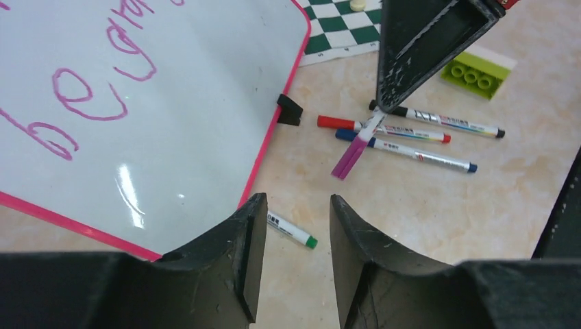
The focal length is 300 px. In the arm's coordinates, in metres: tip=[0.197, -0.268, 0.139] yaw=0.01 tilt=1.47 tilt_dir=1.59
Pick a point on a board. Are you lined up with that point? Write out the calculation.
Board: pixel (344, 29)
Where the gripper would land, going straight down: (306, 270)
Gap right in the picture ~ 0.061 m
Gap up in the picture ~ 0.333 m
Picture right, in the arm's axes = (cos(yaw), sin(yaw)) = (cos(0.01), sin(0.01)) = (1.000, 0.010)
Picture up, in the arm's axes = (-sin(yaw), cos(yaw)) = (-0.010, 1.000)
Move = gap right * picture right + gap up * picture up = 0.061 * (1.000, 0.010) + 0.333 * (-0.010, 1.000) = (0.058, 0.334) m
New position = tip + move = (0.197, -0.268) + (0.058, 0.334) = (0.255, 0.066) m
Length of the move = sqrt(0.058**2 + 0.334**2) = 0.339 m
Lined up (within 0.02 m)? 0.339 >= 0.02, so no
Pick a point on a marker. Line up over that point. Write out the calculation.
Marker: pixel (462, 166)
Where the gripper would land, going straight down: (306, 270)
Gap right in the picture ~ 0.155 m
Gap up in the picture ~ 0.093 m
Picture right, in the arm's axes = (cos(yaw), sin(yaw)) = (cos(0.01), sin(0.01)) = (1.000, 0.010)
Picture up, in the arm's axes = (-sin(yaw), cos(yaw)) = (-0.010, 1.000)
Move = gap right * picture right + gap up * picture up = 0.155 * (1.000, 0.010) + 0.093 * (-0.010, 1.000) = (0.154, 0.095) m
New position = tip + move = (0.197, -0.268) + (0.154, 0.095) = (0.351, -0.173) m
Length of the move = sqrt(0.154**2 + 0.095**2) = 0.181 m
Lined up to begin with (within 0.02 m)? 0.181 >= 0.02, so no
